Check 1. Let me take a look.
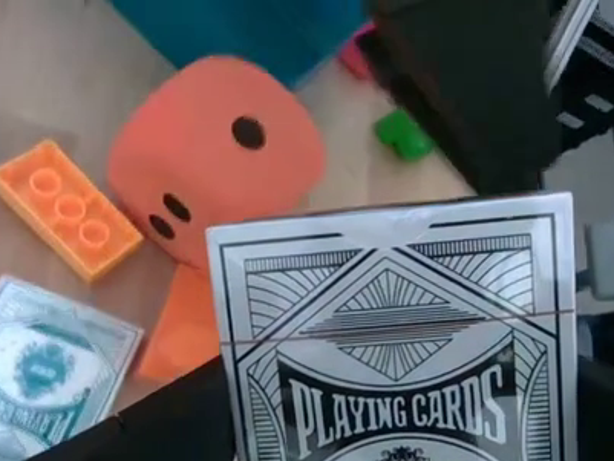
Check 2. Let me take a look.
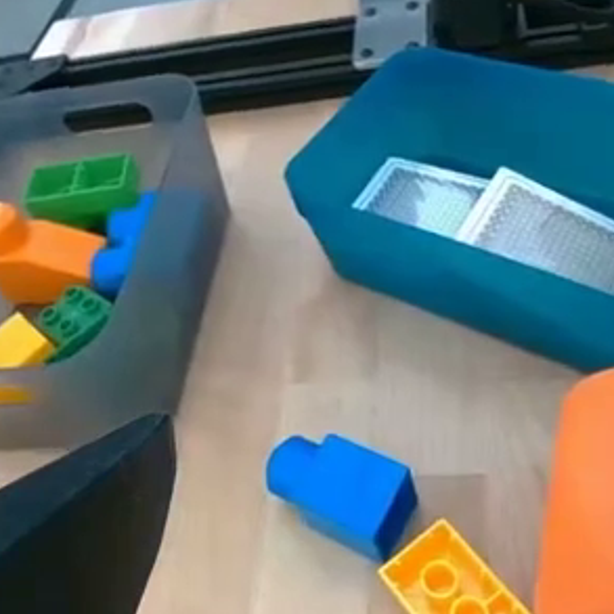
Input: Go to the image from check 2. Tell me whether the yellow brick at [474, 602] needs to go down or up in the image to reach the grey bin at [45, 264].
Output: Up
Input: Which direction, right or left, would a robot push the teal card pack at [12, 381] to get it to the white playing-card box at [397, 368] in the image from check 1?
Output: Right
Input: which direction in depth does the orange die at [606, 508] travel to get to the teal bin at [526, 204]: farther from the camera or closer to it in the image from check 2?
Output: Farther
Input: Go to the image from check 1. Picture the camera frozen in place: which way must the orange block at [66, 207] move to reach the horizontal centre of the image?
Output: Right
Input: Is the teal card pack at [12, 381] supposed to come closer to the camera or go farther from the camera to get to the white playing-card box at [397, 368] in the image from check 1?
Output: Closer
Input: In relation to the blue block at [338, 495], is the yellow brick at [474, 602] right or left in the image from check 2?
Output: Right
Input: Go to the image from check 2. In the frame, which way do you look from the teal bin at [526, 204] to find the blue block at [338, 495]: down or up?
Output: Down
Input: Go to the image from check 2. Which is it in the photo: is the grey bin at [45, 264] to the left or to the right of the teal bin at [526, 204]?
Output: Left
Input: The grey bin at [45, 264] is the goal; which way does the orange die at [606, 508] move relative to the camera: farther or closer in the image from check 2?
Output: Farther
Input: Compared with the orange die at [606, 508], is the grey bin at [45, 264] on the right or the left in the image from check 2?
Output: Left
